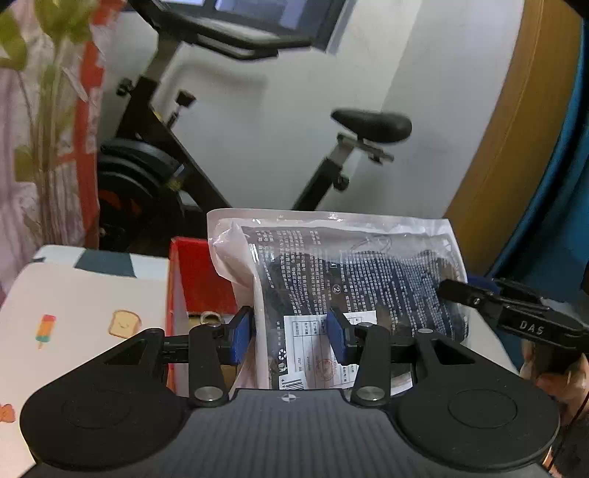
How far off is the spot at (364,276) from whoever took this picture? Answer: roughly 18.7 cm
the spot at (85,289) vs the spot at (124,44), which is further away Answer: the spot at (124,44)
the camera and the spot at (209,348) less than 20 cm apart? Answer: yes
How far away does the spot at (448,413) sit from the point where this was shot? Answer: roughly 4.7 cm
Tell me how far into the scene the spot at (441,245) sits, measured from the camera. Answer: roughly 24.0 cm
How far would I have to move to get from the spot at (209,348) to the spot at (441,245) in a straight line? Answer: roughly 23.7 cm
